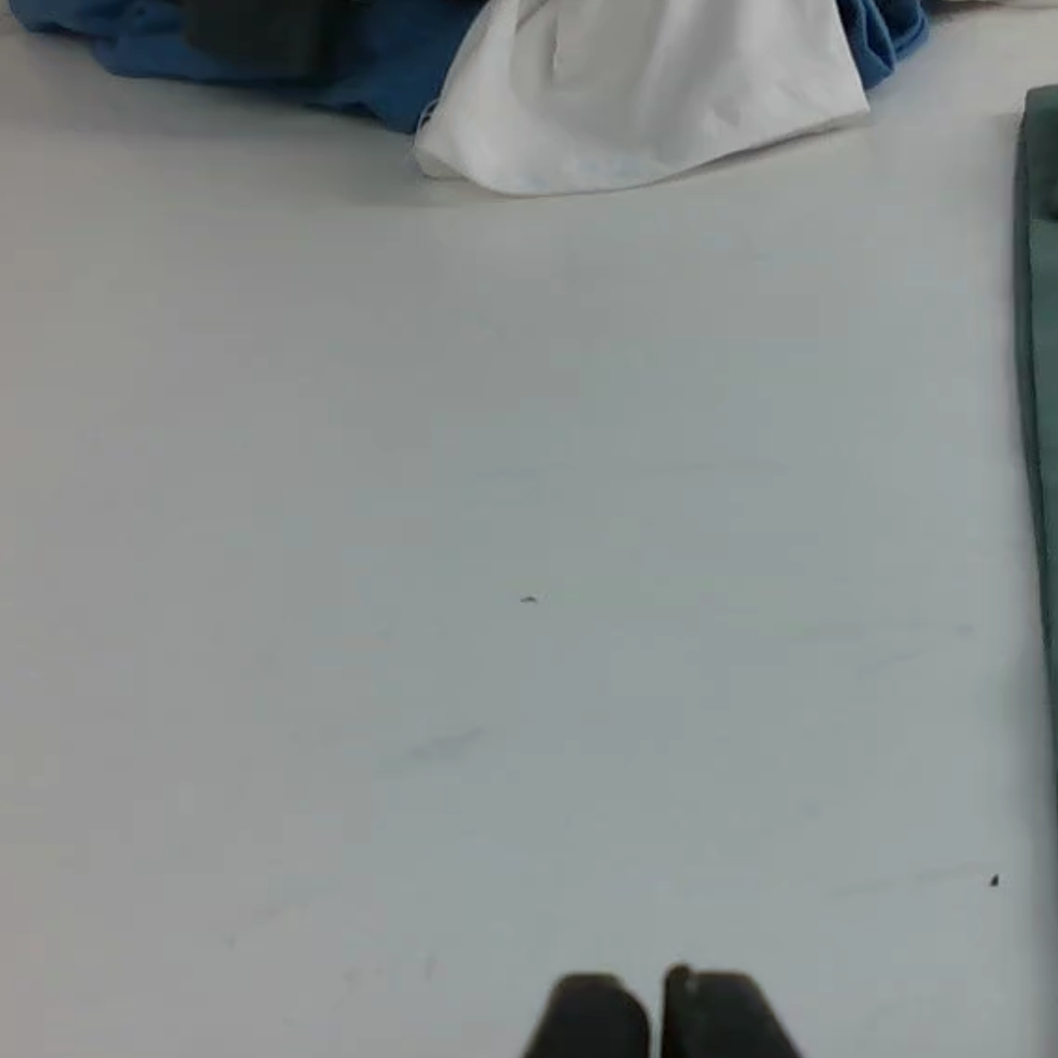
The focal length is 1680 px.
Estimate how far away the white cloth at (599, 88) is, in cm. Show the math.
Actual size: about 13.4 cm
Edge pixels: (445, 88), (861, 88)
Apparent size = 861 - 445 = 416 px
Depth = focal length * actual size / apparent size = 1680 * 13.4 / 416 = 54.1 cm
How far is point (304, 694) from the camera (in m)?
0.357
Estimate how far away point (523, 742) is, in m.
0.337
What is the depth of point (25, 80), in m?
0.687
